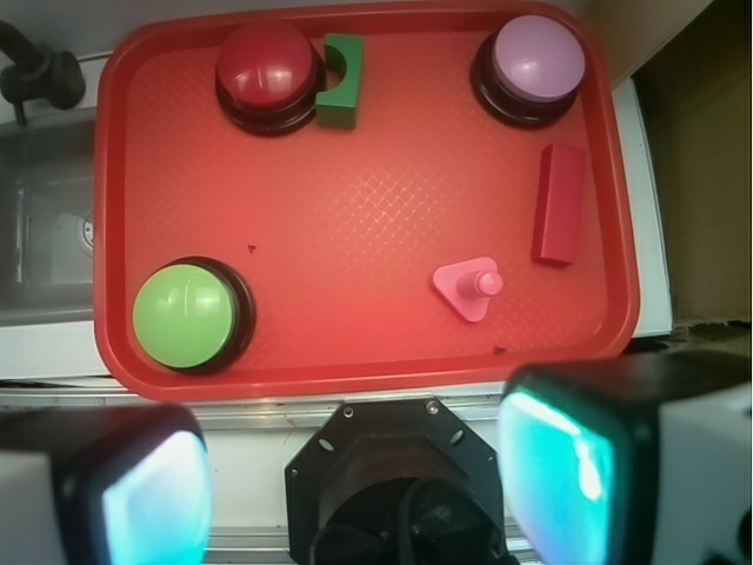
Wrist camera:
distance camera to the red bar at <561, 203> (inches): 11.3
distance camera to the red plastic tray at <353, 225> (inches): 11.8
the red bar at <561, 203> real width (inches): 1.4
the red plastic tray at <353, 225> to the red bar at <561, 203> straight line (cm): 15.8
